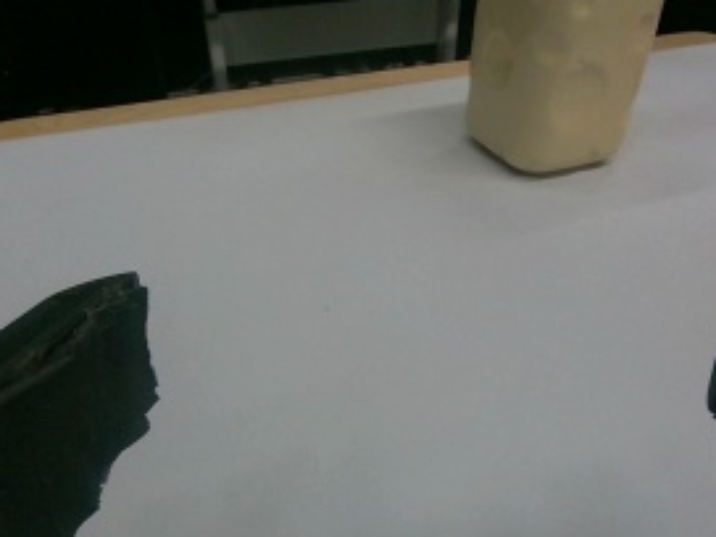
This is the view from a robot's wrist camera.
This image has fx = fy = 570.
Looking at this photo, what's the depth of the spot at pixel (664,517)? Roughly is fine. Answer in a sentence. From where the picture was taken, the spot at pixel (664,517) is about 17 cm away.
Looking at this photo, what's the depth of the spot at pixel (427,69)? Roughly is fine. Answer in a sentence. From where the picture was taken, the spot at pixel (427,69) is about 57 cm away.
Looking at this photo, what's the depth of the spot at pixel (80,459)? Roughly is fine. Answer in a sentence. From where the picture was taken, the spot at pixel (80,459) is about 7 cm away.
